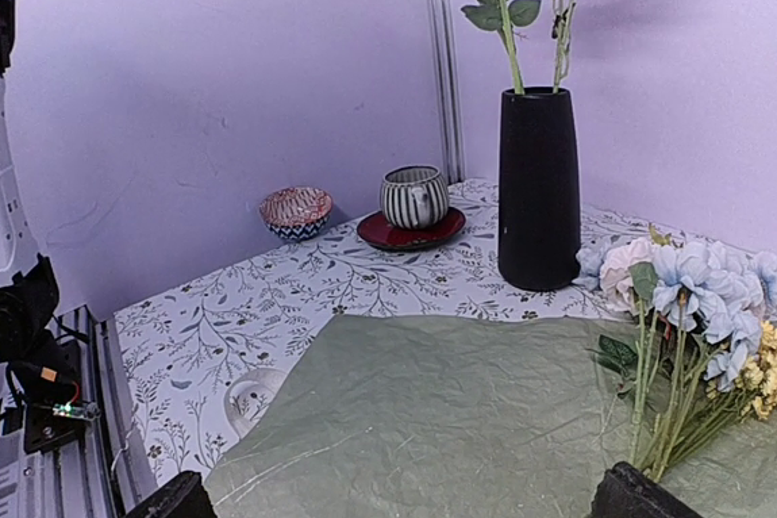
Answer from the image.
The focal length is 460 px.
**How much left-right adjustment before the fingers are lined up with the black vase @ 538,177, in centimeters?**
right 14.0

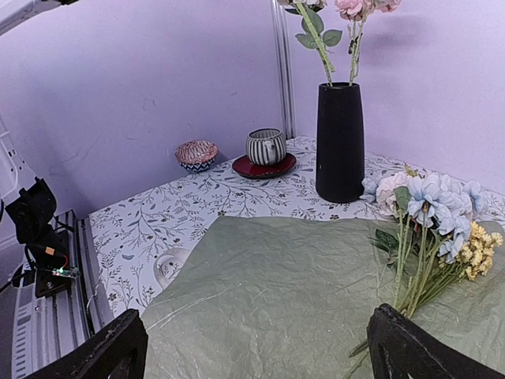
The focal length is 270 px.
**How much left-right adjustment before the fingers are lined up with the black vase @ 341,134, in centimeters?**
right 14.7

